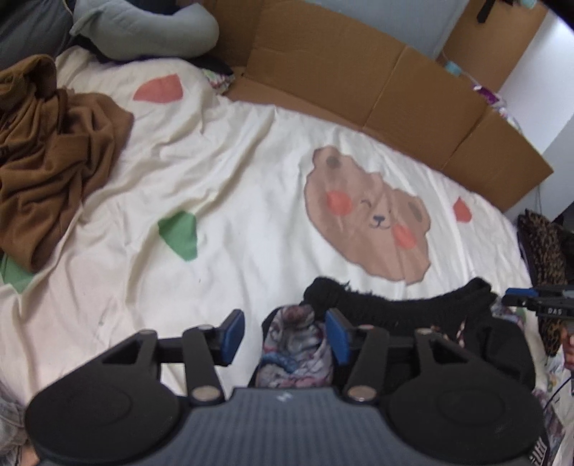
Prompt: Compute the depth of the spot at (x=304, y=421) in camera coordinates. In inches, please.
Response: 1.9 inches

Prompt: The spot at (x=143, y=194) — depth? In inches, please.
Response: 9.5 inches

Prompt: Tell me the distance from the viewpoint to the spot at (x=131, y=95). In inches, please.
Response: 10.2 inches

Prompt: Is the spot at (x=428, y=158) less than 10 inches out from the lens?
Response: no

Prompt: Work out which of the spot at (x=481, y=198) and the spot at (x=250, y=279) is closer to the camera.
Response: the spot at (x=250, y=279)

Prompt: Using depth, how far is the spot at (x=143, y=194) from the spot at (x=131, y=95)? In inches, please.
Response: 6.3 inches

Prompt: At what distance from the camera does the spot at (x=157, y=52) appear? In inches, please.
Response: 11.1 inches

